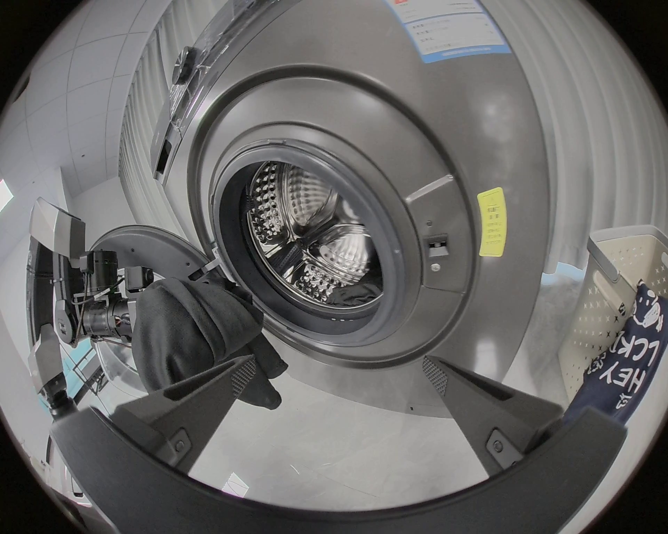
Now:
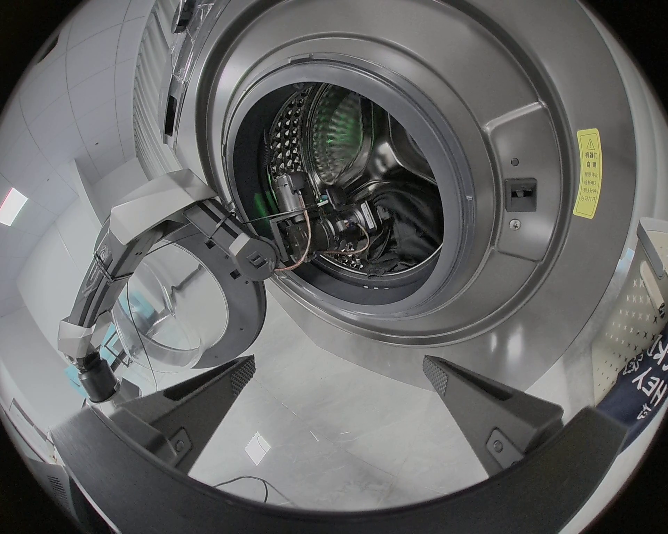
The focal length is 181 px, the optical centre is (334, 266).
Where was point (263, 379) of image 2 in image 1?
[238, 413]
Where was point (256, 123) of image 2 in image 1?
[240, 180]
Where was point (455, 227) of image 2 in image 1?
[391, 271]
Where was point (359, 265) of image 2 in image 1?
[327, 300]
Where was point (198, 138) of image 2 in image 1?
[188, 183]
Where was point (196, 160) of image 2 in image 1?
[185, 201]
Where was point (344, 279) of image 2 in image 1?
[313, 313]
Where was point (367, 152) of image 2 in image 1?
[336, 199]
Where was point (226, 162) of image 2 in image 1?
[213, 209]
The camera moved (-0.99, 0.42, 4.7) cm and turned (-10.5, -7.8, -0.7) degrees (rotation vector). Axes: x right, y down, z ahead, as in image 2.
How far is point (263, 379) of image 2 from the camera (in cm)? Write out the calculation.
Same point in image 1: (238, 413)
Lens distortion: too large to triangulate
Depth ≈ 60.2 cm
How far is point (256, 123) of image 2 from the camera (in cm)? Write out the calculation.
Same point in image 1: (240, 180)
Lens distortion: too large to triangulate
Depth ≈ 17.6 cm
